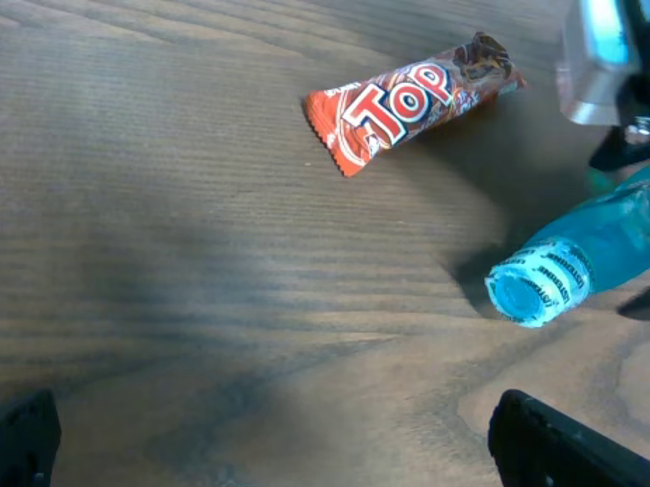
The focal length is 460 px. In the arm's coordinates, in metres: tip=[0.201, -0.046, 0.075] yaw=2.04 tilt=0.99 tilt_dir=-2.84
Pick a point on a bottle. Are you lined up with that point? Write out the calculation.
Bottle: pixel (609, 239)
Where the gripper would land, going straight down: (206, 454)
Gap right in the image ≈ 0.167 m
Gap up in the image ≈ 0.091 m
Image right, in the arm's axes = (cos(yaw), sin(yaw)) = (cos(2.04), sin(2.04)) = (-0.452, 0.892)
Image up, in the arm's axes = (-sin(yaw), cos(yaw)) = (-0.892, -0.452)
Move = gap right × image right + gap up × image up = 0.167 × (-0.452, 0.892) + 0.091 × (-0.892, -0.452) = (-0.157, 0.108) m
Target = tip + move = (0.201, -0.046) + (-0.157, 0.108) = (0.044, 0.062) m
Distance to move = √((-0.157)² + 0.108²) = 0.191 m
Lined up (within 0.02 m)? 0.191 ≥ 0.02, so no
